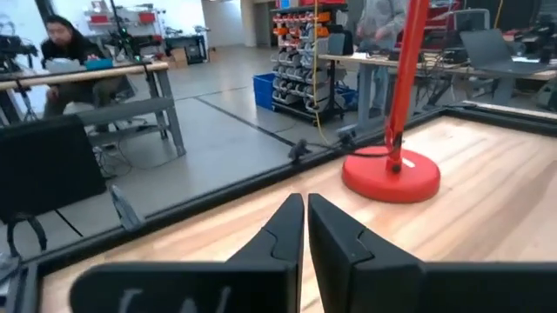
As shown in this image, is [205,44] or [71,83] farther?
[205,44]

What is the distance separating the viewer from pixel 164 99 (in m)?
2.504

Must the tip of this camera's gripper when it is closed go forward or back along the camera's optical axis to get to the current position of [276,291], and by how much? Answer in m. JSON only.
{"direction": "back", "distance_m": 0.074}

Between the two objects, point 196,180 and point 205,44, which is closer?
point 196,180

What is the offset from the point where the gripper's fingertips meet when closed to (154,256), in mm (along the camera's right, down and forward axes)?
(-161, 98, 225)

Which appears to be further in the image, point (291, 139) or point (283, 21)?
point (283, 21)

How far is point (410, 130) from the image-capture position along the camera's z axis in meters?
0.658

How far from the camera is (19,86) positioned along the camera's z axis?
1.855 m

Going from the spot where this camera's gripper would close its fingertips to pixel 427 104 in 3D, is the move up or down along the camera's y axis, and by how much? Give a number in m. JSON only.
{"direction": "up", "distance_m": 0.282}

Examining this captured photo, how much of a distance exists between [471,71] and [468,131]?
1384 millimetres

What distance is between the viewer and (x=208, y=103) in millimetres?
4394

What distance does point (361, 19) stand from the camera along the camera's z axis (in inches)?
107.16

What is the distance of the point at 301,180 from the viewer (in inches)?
18.67

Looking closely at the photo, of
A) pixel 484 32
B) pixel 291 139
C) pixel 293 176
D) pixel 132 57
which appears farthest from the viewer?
pixel 291 139

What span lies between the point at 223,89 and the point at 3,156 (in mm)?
3690

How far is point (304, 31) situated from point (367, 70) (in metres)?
0.797

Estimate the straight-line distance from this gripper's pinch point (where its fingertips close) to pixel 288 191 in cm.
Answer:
33.8

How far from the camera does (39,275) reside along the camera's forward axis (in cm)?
30.6

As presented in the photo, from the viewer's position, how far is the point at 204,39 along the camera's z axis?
593.8cm

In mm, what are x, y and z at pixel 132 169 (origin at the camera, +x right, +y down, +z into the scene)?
(-1302, 96, 2466)

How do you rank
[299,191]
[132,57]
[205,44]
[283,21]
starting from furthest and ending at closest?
1. [205,44]
2. [283,21]
3. [132,57]
4. [299,191]

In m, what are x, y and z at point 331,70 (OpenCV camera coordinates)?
(0.561, -0.984, 3.135)

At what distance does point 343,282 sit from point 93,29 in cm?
591.8

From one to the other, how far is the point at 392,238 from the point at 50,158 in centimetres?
224.8

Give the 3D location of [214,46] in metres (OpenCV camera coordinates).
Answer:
(-1.494, -2.542, 6.333)

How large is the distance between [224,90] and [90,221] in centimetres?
366.1

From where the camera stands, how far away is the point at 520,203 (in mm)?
388
